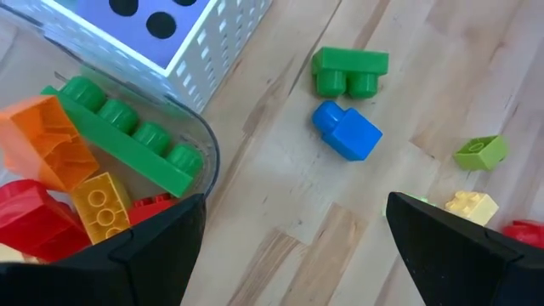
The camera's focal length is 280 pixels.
When the yellow brick near (473, 205) is moved to the blue brick near (352, 135), does it go right or left in the photo? Left.
If someone slid the green brick near (346, 69) over to the blue brick near (352, 135), would it travel up or down in the frame? Down.
What horizontal direction, left or right, takes the yellow brick near (473, 205) to the green brick near (346, 69) in this picture? Left.
To get to the blue brick near (352, 135), what vertical direction in the photo does the yellow brick near (473, 205) need to move in? Up.
If the gripper travels 22 centimetres the way it's pointing, do its fingertips pass the point level with the yellow brick near (473, 205)? Yep.
